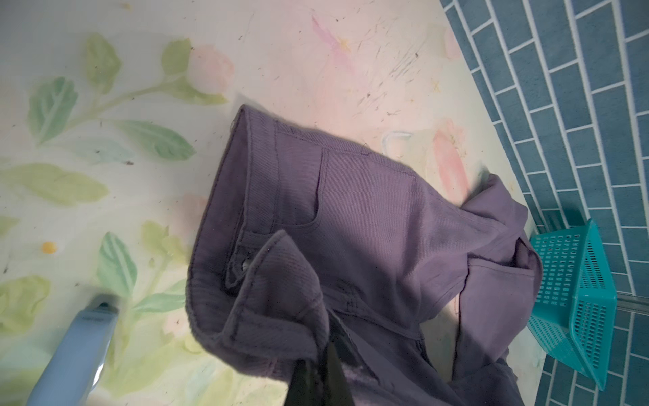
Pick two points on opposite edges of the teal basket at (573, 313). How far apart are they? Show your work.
Real size ≈ 30.9 cm
Edge pixels: (570, 367), (575, 227)
Size in pixels = √((575 - 570)² + (367 - 227)²) = 140 px
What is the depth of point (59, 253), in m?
0.164
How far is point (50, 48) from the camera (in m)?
0.162
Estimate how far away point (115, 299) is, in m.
0.180
